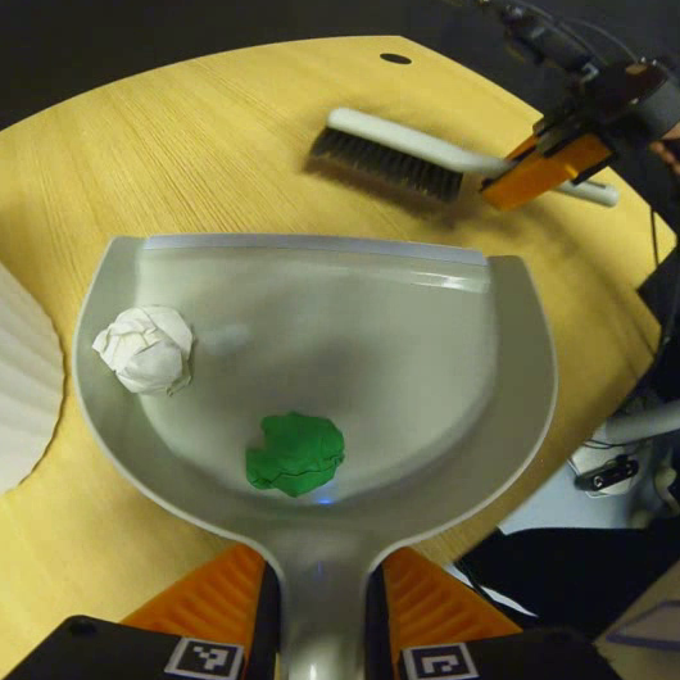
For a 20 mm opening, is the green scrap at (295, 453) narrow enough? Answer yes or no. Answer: No.
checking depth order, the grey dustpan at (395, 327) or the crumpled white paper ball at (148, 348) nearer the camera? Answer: Looks like the crumpled white paper ball.
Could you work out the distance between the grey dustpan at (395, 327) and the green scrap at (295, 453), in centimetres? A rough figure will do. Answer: I'd say 7 cm.
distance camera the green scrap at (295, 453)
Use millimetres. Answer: Depth: 149 mm.
